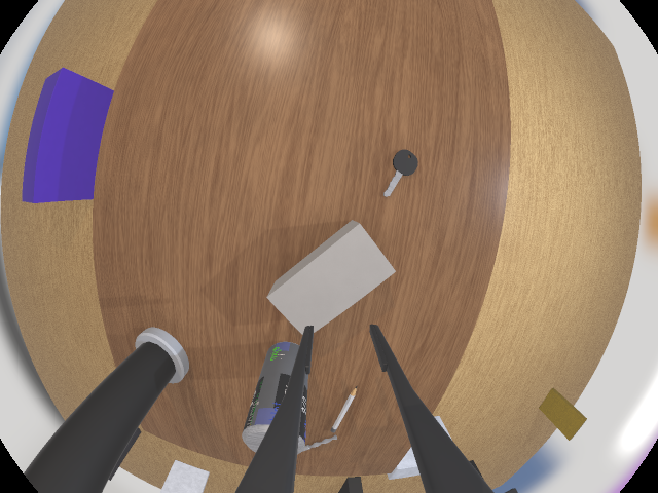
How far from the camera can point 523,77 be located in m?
0.93

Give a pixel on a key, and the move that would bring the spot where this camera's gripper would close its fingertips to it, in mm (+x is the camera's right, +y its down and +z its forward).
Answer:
(402,167), offset (70, -137, 85)

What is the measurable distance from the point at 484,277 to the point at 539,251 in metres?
1.49

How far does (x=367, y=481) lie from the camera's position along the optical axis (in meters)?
1.52

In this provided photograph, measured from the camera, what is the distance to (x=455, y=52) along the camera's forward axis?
0.21 meters

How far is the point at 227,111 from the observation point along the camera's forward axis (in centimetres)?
21.7

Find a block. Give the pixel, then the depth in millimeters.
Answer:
[330, 278], 207 millimeters

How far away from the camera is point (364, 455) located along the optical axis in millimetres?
323

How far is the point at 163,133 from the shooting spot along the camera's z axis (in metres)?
0.22

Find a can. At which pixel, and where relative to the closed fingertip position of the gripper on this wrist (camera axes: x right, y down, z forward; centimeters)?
(273, 394), offset (-5.6, 7.5, 2.6)

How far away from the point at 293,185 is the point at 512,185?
1.41m

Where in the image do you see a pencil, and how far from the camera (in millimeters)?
(343,410), 285 millimeters

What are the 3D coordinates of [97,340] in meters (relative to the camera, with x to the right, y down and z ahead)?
(-1.859, 0.754, 1.138)

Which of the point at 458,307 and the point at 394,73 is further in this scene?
the point at 458,307

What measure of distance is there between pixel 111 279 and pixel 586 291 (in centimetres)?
297.6

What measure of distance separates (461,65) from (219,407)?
0.61 meters

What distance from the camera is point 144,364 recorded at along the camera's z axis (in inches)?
7.92

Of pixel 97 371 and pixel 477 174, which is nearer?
pixel 477 174

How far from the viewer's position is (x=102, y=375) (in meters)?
1.20

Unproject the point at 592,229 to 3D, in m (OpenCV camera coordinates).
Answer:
(2.338, -0.150, 1.151)

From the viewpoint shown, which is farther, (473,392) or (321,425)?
(473,392)
